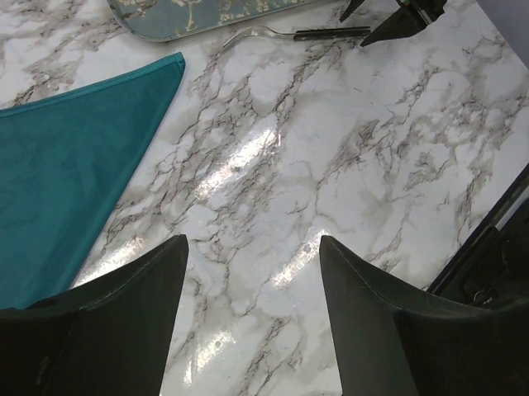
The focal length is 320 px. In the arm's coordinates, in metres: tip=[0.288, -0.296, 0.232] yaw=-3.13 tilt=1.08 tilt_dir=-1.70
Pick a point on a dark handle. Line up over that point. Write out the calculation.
Dark handle: at (360, 30)
Spot straight below the gripper: (211, 255)
Error right in the image ~ 0.191 m
Error up in the image ~ 0.303 m
Image right, in the arm's axes = (cos(yaw), sin(yaw)) = (cos(-3.13), sin(-3.13)) = (-1.000, -0.012)
Image up, in the arm's axes = (-sin(yaw), cos(yaw)) = (0.012, -1.000)
Move = error right * image right + error up * image up = 0.191 * (-1.000, -0.012) + 0.303 * (0.012, -1.000) = (-0.187, -0.305) m
Goal = tip + move = (0.288, -0.296) + (-0.187, -0.305) = (0.101, -0.601) m
Length of the move = sqrt((-0.187)**2 + (-0.305)**2) = 0.358 m
Lined up before the move (within 0.02 m)? 0.358 >= 0.02, so no
